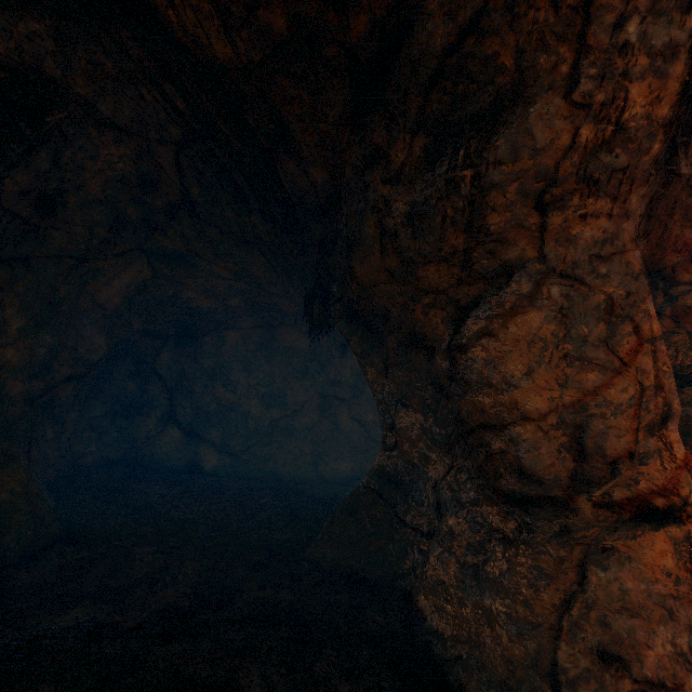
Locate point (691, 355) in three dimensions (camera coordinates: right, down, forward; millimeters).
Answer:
(3557, 95, 3562)

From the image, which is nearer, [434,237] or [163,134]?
[434,237]

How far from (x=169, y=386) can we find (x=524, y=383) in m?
9.10

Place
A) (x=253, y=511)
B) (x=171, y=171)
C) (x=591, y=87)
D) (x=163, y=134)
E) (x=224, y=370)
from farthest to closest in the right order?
(x=224, y=370), (x=253, y=511), (x=171, y=171), (x=163, y=134), (x=591, y=87)

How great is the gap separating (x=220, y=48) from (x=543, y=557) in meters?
4.55

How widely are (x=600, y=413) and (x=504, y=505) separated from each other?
42.8 inches

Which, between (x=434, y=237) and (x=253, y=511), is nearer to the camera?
(x=434, y=237)

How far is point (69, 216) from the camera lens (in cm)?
462

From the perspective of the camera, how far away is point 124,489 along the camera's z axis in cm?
666

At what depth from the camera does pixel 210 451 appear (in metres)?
9.41

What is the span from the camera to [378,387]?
548 cm

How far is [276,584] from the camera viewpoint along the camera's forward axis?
3.73 meters

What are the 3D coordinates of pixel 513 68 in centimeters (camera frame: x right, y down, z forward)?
(122, -202, 252)

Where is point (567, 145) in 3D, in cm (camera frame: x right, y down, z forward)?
(158, -143, 246)

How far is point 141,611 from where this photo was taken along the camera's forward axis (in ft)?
9.98

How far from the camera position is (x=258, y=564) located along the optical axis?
13.8ft

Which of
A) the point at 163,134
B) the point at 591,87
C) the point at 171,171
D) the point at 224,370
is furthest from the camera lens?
the point at 224,370

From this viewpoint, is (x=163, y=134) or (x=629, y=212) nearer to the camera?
(x=629, y=212)

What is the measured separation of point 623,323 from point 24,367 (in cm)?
766

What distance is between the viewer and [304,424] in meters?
10.2

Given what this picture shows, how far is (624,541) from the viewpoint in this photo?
2381 mm

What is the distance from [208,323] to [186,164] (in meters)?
4.72

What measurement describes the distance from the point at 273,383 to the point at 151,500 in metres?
4.63
